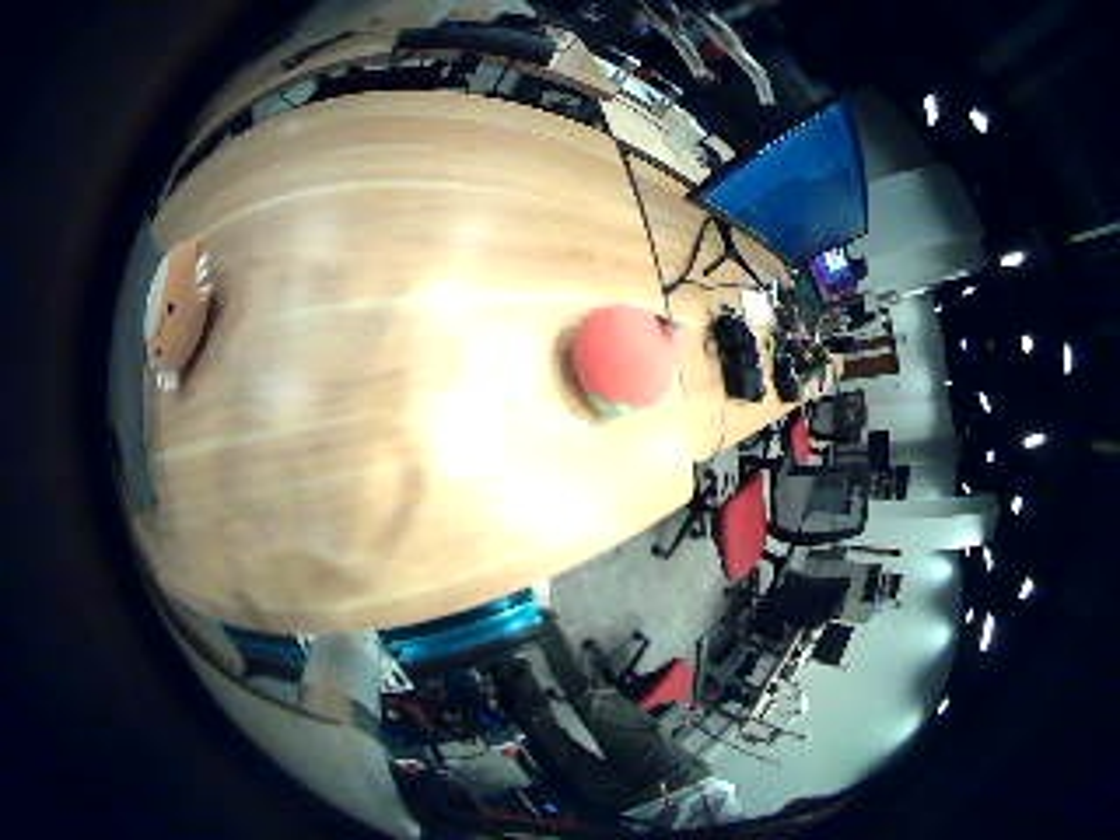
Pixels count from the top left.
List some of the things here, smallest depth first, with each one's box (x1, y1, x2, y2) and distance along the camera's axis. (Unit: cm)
red ball: [570, 304, 679, 413]; 25.0 cm
black electronic device: [710, 308, 766, 402]; 54.0 cm
black monitor stand: [704, 217, 766, 290]; 68.5 cm
black electronic device: [774, 346, 802, 402]; 74.7 cm
red office chair: [718, 472, 770, 581]; 99.2 cm
red office chair: [788, 413, 819, 466]; 163.8 cm

